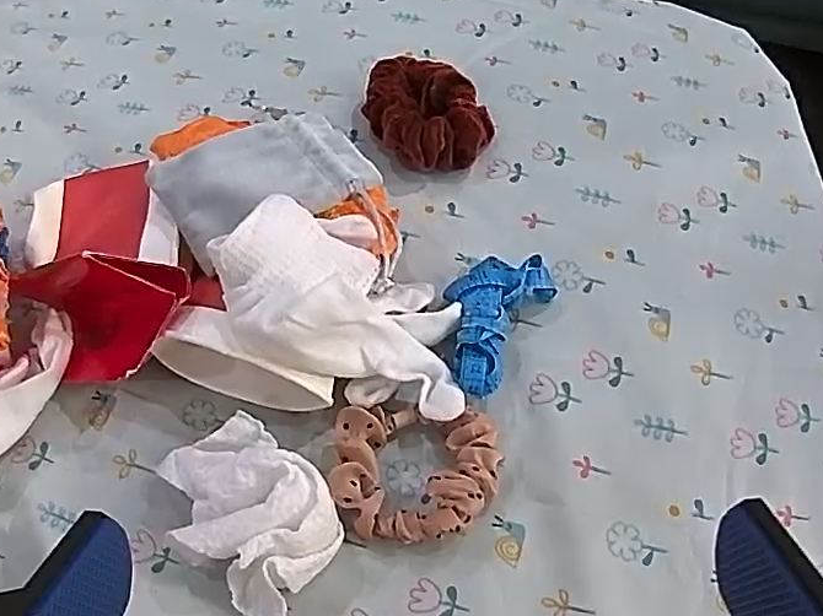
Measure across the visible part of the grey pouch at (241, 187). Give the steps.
Actual size ≈ 9.3 cm
Edges: (174, 221), (343, 136)
Size in the image = √((343 - 174)² + (221 - 136)²) = 189 px
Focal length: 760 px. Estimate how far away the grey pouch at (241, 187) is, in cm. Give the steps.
Depth = focal length × actual size / size in the image = 760 × 9.3 / 189 = 37.4 cm
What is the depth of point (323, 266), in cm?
31.9
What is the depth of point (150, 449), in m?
0.322
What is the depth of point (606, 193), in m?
0.407
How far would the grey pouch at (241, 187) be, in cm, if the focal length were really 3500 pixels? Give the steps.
Depth = focal length × actual size / size in the image = 3500 × 9.3 / 189 = 172.2 cm
